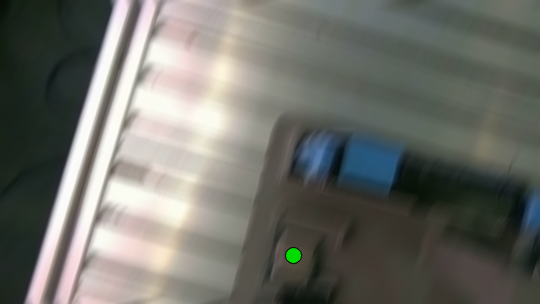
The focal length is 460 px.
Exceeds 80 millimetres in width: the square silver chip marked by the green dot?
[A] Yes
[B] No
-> [B]
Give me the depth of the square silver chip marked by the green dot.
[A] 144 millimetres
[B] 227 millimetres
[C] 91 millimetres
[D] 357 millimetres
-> [D]
